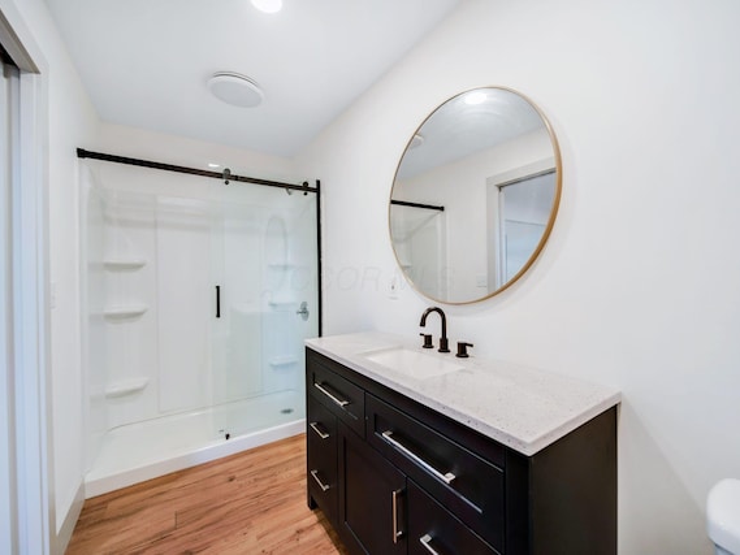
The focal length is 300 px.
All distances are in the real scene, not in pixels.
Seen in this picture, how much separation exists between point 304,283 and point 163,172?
154 centimetres

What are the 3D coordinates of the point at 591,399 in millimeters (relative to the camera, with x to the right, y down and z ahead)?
(639, 354, 866)

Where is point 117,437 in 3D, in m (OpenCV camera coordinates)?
(-1.92, 1.22, 2.30)

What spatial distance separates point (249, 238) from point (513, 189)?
2248 millimetres

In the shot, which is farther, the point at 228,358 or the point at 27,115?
the point at 228,358

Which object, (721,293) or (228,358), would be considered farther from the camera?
(228,358)

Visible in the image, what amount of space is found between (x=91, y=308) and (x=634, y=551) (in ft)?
10.0

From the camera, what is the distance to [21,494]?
1.20 meters

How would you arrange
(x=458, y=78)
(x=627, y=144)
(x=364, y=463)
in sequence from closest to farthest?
(x=627, y=144), (x=364, y=463), (x=458, y=78)

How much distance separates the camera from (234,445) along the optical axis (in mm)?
2186

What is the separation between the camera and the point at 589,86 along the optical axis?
100 centimetres

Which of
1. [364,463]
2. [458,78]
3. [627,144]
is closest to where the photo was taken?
[627,144]

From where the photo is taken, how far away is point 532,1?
1.15 meters

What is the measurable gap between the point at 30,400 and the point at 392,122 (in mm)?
2142

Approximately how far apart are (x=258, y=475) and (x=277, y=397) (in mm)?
750

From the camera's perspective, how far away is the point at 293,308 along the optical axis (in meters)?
2.69

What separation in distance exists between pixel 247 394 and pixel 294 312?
78cm

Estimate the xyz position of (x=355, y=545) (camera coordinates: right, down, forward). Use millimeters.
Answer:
(-60, 1097, 1230)

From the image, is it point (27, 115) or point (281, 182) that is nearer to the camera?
point (27, 115)

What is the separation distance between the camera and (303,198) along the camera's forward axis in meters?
2.65

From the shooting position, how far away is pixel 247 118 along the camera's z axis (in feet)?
7.81

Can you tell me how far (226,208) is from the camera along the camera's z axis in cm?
249

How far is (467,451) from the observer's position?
30.2 inches
